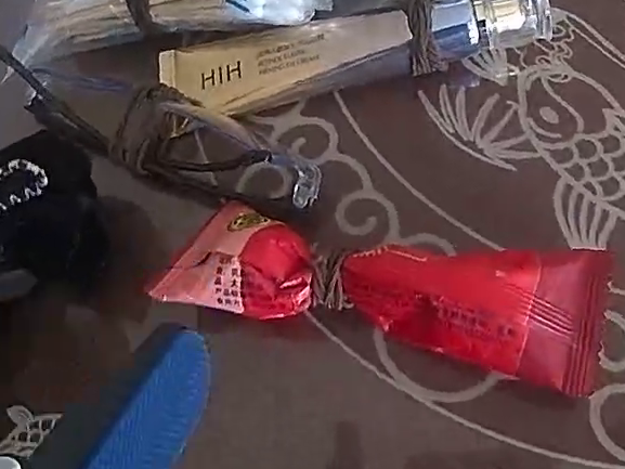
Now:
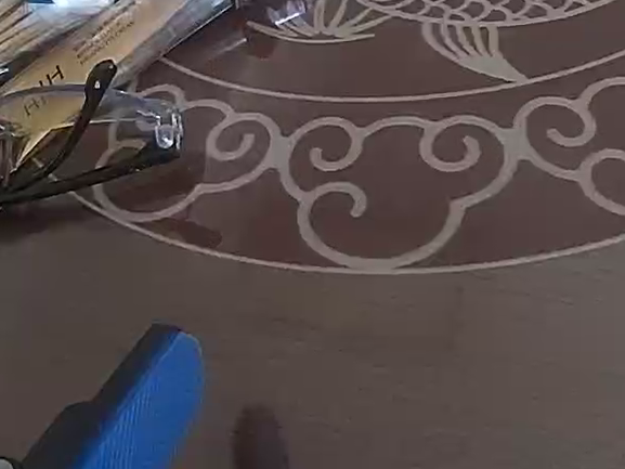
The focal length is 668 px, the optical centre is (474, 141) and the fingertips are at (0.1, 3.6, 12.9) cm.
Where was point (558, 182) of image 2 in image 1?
[578, 394]
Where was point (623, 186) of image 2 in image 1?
[621, 424]
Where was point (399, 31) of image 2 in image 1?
[536, 177]
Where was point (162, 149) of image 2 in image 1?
[296, 207]
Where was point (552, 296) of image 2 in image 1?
out of view
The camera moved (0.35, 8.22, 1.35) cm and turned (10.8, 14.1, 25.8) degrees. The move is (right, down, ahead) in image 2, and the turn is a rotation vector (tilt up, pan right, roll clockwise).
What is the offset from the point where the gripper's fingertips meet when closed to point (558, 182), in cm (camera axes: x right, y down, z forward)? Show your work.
Match in image 1: (578, 394)
Lens distortion: noticeable, but triangulation still works here
Corrected for the turn = (578, 394) rotated by (-10.8, -14.1, -25.8) degrees = (554, 497)
Disparity in y = 497 − 182 = 315 px
Pixels from centre = 497 − 141 = 356 px
Depth = (focal length × move down − pixels from centre × move ahead) / disparity = (668 × 8.22 − 356 × 1.35) / 315 = (5490.96 − 480.6) / 315 = 5010.36 / 315 = 15.9 cm
Right of the camera = (x − centre x) × depth / focal length = (558 − 474) × 15.9 / 668 = 2.0 cm
Down from the camera = (y − centre y) × depth / focal length = (182 − 141) × 15.9 / 668 = 1.0 cm
Offset = (right, down, depth) − fingertips = (2.0, 1.0, 15.9) − (0.1, 3.6, 12.9) = (1.9, -2.6, 3.0) cm
If I closed now, would that point be between the fingertips? no
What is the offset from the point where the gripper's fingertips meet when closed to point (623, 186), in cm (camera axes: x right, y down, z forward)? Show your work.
Match in image 1: (621, 424)
Lens distortion: noticeable, but triangulation still works here
Corrected for the turn = (621, 424) rotated by (-10.8, -14.1, -25.8) degrees = (606, 501)
Disparity in y = 501 − 186 = 315 px
Pixels from centre = 501 − 141 = 360 px
Depth = (focal length × move down − pixels from centre × move ahead) / disparity = (668 × 8.22 − 360 × 1.35) / 315 = (5490.96 − 486) / 315 = 5004.96 / 315 = 15.9 cm
Right of the camera = (x − centre x) × depth / focal length = (623 − 474) × 15.9 / 668 = 3.5 cm
Down from the camera = (y − centre y) × depth / focal length = (186 − 141) × 15.9 / 668 = 1.1 cm
Offset = (right, down, depth) − fingertips = (3.5, 1.1, 15.9) − (0.1, 3.6, 12.9) = (3.4, -2.5, 3.0) cm
If I closed now, would that point be between the fingertips? no
